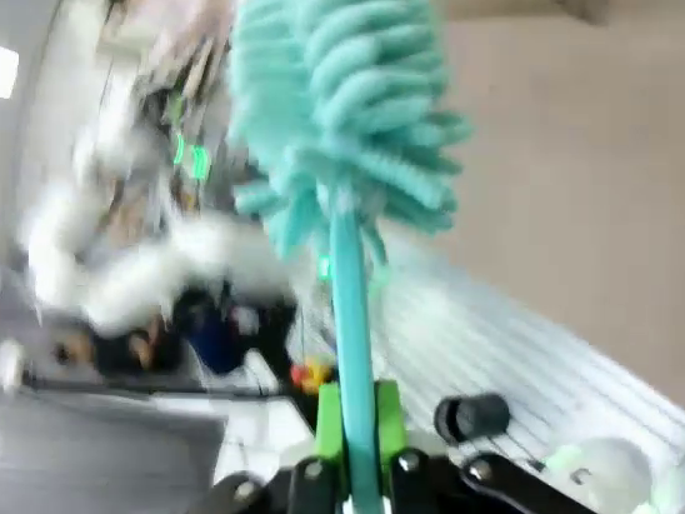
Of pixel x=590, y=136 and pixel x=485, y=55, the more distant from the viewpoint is pixel x=485, y=55.
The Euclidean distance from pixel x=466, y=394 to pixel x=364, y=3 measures seventy-two centimetres.
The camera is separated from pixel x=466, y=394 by seventy-five centimetres.
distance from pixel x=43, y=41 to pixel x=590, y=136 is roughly five hundred ninety-five centimetres
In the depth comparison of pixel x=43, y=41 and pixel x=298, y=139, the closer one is pixel x=298, y=139.
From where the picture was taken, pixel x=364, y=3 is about fourteen centimetres away.
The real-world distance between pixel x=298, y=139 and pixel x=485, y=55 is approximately fifty-nine centimetres.
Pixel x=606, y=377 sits fifty-four centimetres from the camera.
